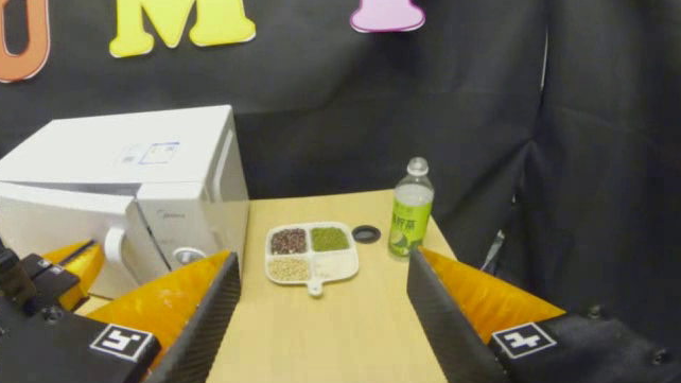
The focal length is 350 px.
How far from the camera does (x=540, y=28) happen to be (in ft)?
2.150

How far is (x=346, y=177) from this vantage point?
94.0cm

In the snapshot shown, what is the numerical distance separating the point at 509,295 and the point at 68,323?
0.469ft

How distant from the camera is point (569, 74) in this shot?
2.099ft

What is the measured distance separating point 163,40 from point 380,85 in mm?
547

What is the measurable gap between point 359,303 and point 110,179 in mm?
418

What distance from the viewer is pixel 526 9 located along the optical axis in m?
0.630

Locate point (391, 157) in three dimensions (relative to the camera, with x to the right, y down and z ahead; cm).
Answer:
(14.0, -10.1, 91.1)

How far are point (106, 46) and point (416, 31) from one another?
76.3 centimetres

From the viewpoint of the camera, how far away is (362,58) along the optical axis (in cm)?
74.0

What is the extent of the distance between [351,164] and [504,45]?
1.765 ft

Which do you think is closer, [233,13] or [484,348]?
[484,348]

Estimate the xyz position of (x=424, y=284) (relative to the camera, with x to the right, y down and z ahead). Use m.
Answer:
(0.035, 0.045, 0.134)

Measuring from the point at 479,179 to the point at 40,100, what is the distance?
4.258 ft

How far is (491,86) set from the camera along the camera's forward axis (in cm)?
77.3

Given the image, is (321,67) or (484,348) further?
(321,67)

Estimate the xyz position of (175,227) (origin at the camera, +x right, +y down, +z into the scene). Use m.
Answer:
(-0.201, 0.059, 0.388)

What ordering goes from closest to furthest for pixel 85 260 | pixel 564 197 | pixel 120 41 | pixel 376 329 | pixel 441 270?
1. pixel 441 270
2. pixel 85 260
3. pixel 376 329
4. pixel 120 41
5. pixel 564 197

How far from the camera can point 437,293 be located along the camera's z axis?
120 millimetres

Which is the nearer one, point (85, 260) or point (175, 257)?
point (85, 260)

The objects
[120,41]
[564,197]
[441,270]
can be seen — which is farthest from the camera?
[564,197]

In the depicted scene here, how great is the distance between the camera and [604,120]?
0.580 metres

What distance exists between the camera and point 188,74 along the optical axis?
713 mm
